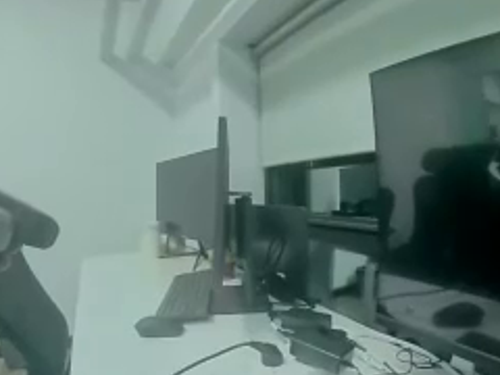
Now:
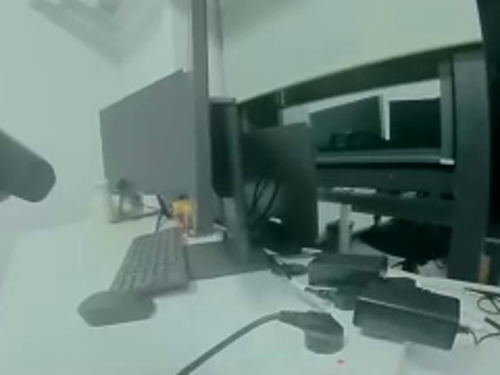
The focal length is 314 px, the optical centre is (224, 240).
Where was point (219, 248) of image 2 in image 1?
[237, 291]
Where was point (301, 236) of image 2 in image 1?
[295, 289]
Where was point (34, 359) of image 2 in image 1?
[105, 353]
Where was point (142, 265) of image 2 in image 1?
[179, 298]
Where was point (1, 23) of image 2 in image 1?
[75, 73]
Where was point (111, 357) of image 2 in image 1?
[153, 356]
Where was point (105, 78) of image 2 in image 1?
[162, 127]
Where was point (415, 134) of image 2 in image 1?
hidden
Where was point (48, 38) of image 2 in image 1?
[115, 89]
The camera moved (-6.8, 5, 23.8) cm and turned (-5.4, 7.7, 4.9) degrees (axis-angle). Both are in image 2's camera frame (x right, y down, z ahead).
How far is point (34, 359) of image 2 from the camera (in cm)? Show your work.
Same point in image 1: (105, 353)
Lens distortion: too large to triangulate
Depth ≈ 33.4 cm
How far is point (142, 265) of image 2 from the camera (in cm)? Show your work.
Same point in image 1: (179, 298)
Lens distortion: small
Corrected for the turn = (179, 298) rotated by (5.4, -7.7, -4.9) degrees = (140, 274)
Shift in y = 274 − 265 = 9 px, too small to triangulate
Depth ≈ 58.9 cm
